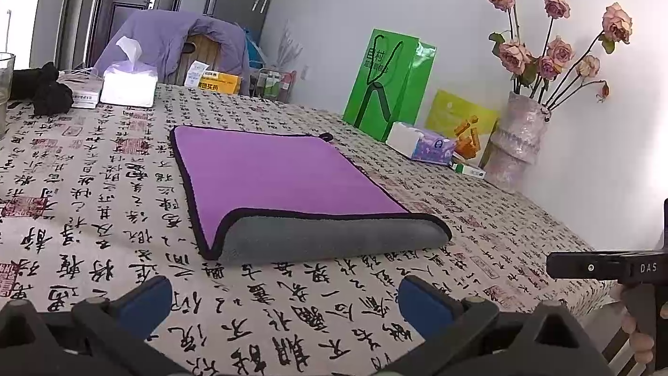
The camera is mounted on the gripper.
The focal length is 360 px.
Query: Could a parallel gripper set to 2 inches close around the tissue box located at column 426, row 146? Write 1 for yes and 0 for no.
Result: 0
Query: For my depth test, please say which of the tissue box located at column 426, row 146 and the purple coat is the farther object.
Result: The purple coat.
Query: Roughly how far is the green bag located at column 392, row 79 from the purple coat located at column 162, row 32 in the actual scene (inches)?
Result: 31.9 inches.
